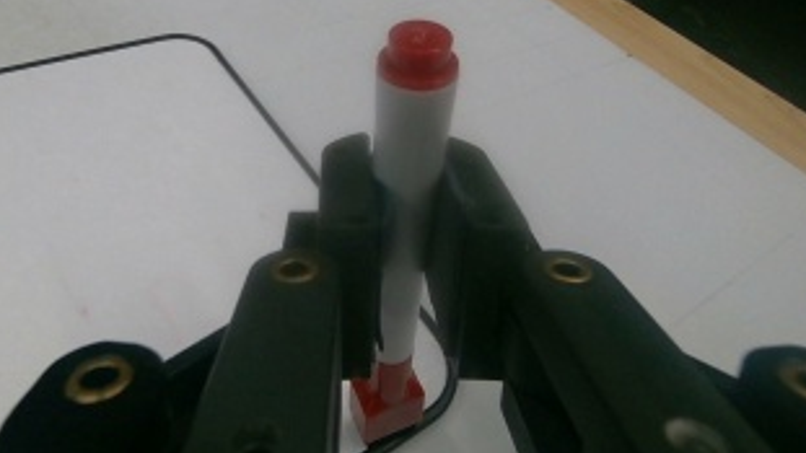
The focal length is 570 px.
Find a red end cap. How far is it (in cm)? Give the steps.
Position in the image: (418, 63)
Opposite edges: (379, 55), (454, 55)
Span in pixels = 454 − 379 = 75 px
Real span ≈ 1.1 cm
Distance from the camera = focal length × real span / span in pixels = 570 × 1.1 / 75 = 8.4 cm
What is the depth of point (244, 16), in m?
0.295
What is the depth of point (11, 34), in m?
0.257
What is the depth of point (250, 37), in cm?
28.3
